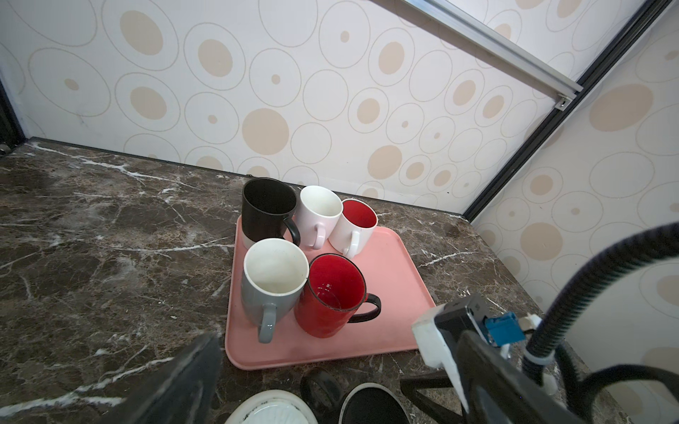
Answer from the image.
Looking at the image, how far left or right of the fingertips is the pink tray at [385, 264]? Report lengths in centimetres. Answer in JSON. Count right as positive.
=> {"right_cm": 10.8}
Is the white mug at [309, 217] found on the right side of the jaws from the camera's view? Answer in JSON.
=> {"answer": false}
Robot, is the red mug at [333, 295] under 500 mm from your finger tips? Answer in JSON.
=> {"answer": true}
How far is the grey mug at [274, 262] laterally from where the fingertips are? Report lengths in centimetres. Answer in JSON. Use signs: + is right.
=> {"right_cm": -8.5}
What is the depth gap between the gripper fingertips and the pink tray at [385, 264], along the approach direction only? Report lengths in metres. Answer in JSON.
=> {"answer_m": 0.353}
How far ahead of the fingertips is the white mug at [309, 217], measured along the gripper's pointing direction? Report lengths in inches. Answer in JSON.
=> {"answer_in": 11.4}
